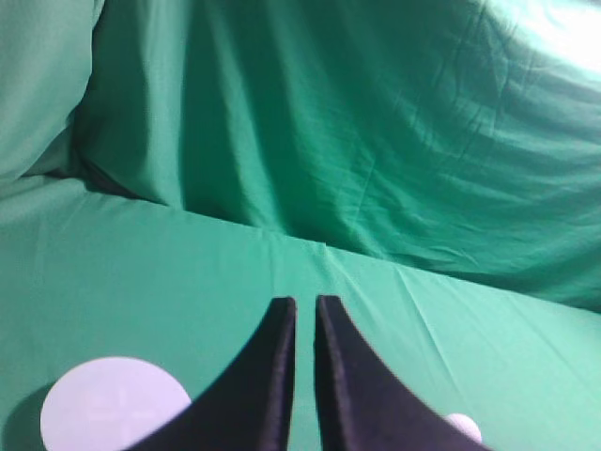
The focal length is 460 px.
Out of the flat pale round plate at (111,404) and the point at (331,121), which one is the farther away?
Options: the point at (331,121) | the flat pale round plate at (111,404)
-> the point at (331,121)
between the point at (397,213) and the point at (145,282) which is further from camera
Options: the point at (397,213) | the point at (145,282)
-> the point at (397,213)
how much farther is the point at (385,241) compared to the point at (251,383)
Options: 75.9 cm | 125.6 cm | 45.9 cm
-> 75.9 cm
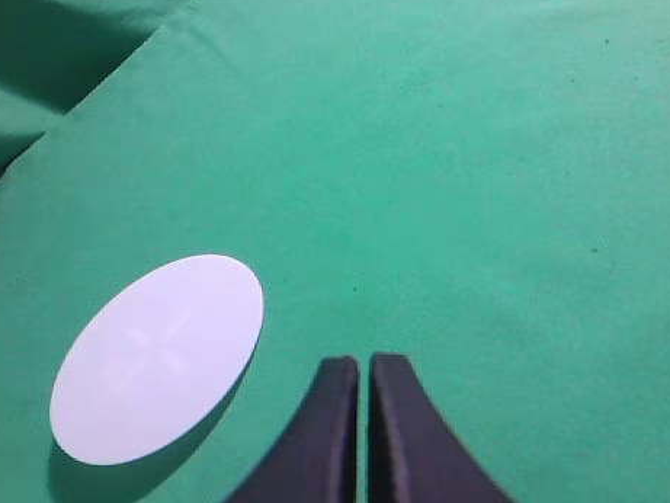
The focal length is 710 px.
Out of the flat white plate at (157,356) and the point at (127,172), which one is the farther away?
Options: the flat white plate at (157,356) | the point at (127,172)
-> the point at (127,172)
between the point at (12,304) and the point at (483,422) which is further from camera
Options: the point at (483,422) | the point at (12,304)
-> the point at (12,304)
how much farther is the point at (58,73) compared to the point at (457,426)
Options: 45.2 cm | 23.9 cm | 12.6 cm
-> 45.2 cm
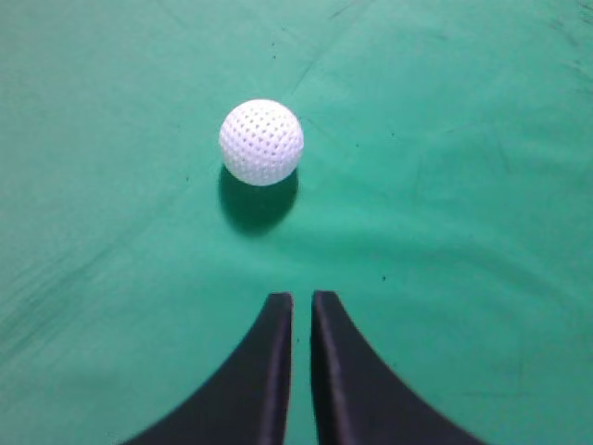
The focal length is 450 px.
Out of the point at (225,394) and the ball at (261,142), which one is the farther away?
Options: the point at (225,394) | the ball at (261,142)
-> the ball at (261,142)
